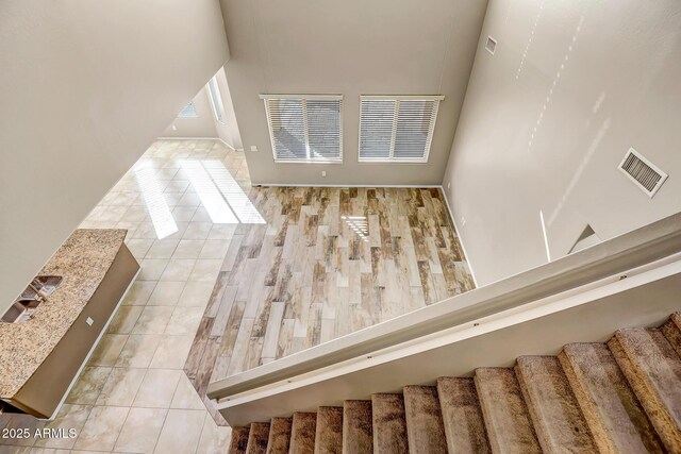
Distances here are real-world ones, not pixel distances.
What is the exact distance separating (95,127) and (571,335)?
3365 millimetres

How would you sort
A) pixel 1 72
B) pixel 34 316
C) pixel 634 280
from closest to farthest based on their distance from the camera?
pixel 634 280 → pixel 1 72 → pixel 34 316

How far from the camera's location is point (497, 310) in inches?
58.4

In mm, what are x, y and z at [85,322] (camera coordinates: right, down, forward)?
(-3118, 1172, 4117)

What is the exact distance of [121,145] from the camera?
2.88 metres

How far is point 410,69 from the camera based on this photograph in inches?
207

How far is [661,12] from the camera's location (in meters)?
2.01

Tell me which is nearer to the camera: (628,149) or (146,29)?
(628,149)

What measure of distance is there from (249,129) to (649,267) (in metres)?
5.95

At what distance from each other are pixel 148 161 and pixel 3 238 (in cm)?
667

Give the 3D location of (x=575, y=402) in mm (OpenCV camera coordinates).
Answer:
(1099, 822, 1576)

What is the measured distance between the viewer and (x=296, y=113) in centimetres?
591

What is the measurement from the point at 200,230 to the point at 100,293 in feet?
6.39

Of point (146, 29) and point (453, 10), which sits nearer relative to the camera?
point (146, 29)

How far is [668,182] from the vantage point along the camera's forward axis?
1.96m

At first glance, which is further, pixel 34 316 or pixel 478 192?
pixel 478 192

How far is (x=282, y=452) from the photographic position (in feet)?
8.38

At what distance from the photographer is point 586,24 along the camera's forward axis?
103 inches

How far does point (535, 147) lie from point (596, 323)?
232 centimetres

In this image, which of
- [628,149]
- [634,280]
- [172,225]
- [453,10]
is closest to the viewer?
[634,280]

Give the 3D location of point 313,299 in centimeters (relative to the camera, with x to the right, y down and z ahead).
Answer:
(-39, 105, 489)

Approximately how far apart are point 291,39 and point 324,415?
4930 mm

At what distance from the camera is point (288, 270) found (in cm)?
529
